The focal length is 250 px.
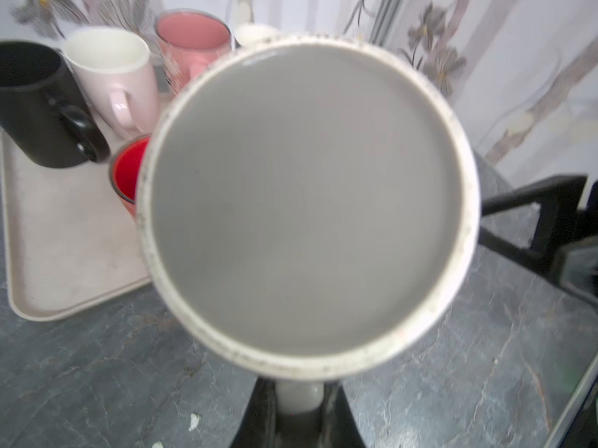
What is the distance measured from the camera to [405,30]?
2.106 feet

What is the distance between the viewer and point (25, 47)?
26.1 centimetres

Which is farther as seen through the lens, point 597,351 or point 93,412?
point 597,351

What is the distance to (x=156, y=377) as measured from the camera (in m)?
0.23

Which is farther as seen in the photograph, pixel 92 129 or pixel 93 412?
pixel 92 129

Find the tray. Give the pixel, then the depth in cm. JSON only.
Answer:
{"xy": [56, 249], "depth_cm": 25.9}

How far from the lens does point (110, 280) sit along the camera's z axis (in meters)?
0.26

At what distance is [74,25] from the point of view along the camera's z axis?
39.2cm

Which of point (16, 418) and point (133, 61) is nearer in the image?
point (16, 418)

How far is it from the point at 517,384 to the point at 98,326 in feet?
1.50

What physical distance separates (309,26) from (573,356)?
0.74 meters

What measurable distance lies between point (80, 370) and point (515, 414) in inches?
17.33

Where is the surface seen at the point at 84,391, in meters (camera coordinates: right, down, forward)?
(-0.182, 0.133, 0.214)

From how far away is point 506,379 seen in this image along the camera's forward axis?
296mm

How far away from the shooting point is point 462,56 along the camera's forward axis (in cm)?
55.7

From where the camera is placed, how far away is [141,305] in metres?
0.25

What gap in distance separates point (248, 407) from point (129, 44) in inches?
15.17

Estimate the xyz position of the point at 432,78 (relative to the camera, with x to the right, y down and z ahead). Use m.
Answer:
(0.338, -0.343, 0.627)
